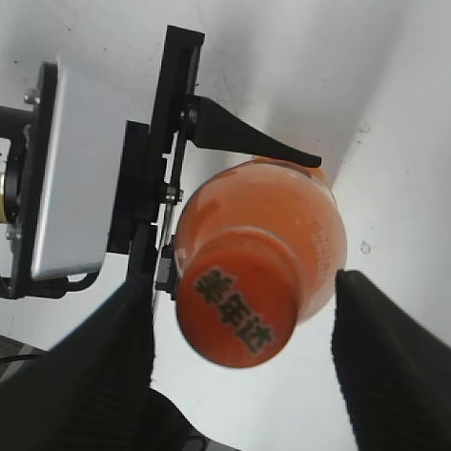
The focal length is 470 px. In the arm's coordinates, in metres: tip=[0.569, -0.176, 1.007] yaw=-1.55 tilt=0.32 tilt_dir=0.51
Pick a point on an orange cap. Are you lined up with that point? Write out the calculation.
Orange cap: pixel (239, 295)
Going straight down, the gripper lands at: (244, 309)
Gap right in the image ~ 0.000 m
Gap up in the image ~ 0.007 m
Image right, in the arm's axes = (cos(yaw), sin(yaw)) = (cos(-1.55), sin(-1.55)) = (0.021, -1.000)
Image up, in the arm's axes = (-sin(yaw), cos(yaw)) = (1.000, 0.021)
Move = gap right * image right + gap up * image up = 0.000 * (0.021, -1.000) + 0.007 * (1.000, 0.021) = (0.007, 0.000) m
Target = tip + move = (0.569, -0.176) + (0.007, 0.000) = (0.576, -0.176) m
Length of the move = sqrt(0.007**2 + 0.000**2) = 0.007 m
Lined up (within 0.02 m)? 0.007 < 0.02, so yes
